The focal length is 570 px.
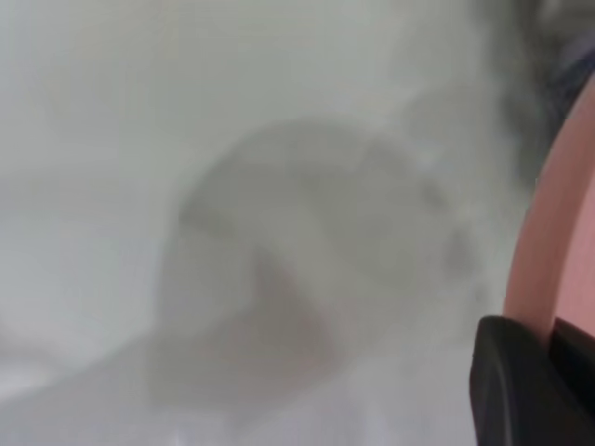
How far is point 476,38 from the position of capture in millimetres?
384

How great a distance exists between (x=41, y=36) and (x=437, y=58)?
232 millimetres

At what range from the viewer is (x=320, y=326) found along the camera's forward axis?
26.6cm

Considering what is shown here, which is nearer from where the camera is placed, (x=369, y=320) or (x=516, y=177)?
(x=369, y=320)

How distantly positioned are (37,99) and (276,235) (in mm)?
111

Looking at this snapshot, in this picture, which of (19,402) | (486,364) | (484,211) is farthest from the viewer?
(484,211)

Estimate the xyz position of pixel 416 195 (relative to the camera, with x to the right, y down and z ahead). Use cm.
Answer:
(6.3, -1.9, 32.2)

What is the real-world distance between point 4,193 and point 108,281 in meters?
0.046

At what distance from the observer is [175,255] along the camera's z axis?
0.757 ft

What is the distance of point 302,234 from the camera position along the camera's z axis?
26.9cm

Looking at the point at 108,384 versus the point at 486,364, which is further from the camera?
the point at 108,384

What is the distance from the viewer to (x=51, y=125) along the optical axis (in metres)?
0.211

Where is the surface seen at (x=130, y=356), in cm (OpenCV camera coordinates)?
(-6.5, 4.7, 21.4)

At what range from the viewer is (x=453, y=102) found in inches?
14.03

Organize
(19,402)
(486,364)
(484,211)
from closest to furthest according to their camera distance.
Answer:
(486,364) < (19,402) < (484,211)

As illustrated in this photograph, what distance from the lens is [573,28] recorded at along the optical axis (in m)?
0.370

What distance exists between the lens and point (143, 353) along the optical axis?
21.7 cm

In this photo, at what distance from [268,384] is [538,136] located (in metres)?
0.275

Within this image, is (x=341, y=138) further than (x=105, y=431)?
Yes

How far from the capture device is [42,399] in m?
0.195

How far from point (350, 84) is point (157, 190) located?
0.129 m

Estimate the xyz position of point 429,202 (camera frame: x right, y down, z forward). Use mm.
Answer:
(72, -16, 327)

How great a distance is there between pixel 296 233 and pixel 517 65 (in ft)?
0.779
